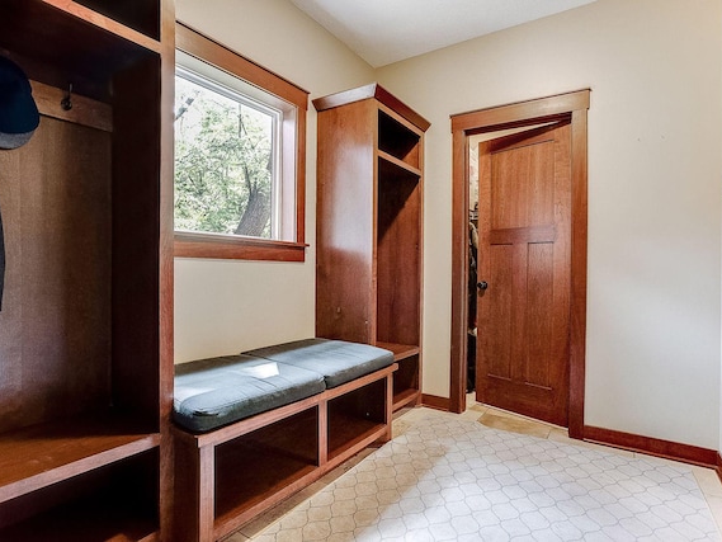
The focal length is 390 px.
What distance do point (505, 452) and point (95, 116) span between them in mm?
2470

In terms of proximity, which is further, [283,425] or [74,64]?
[283,425]

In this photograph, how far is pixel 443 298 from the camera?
2.87 m

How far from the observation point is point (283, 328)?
2.41m

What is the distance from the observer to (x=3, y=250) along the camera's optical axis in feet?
3.99

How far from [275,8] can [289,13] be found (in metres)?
0.12

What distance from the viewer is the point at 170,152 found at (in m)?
1.35

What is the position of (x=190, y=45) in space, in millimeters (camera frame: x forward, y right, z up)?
(1891, -799, 1066)

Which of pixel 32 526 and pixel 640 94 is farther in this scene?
pixel 640 94

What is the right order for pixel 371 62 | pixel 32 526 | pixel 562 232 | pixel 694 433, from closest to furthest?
pixel 32 526 → pixel 694 433 → pixel 562 232 → pixel 371 62

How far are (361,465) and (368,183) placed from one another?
1.58 m

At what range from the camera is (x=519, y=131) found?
294 cm

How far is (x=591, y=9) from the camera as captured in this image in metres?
2.33

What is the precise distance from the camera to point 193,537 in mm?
1294

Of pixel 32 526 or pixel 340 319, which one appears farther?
pixel 340 319

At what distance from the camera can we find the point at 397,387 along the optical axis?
2.98 meters

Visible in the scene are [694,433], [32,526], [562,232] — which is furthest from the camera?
[562,232]

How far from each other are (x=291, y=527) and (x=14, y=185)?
1547 mm

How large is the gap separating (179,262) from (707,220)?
2679mm

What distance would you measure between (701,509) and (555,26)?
2.70 m

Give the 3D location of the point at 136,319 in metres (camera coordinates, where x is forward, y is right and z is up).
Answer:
(1.43, -0.79, -0.17)

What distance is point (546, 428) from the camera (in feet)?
8.31

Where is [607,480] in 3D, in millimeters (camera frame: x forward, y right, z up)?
(1857, 1191, -1010)
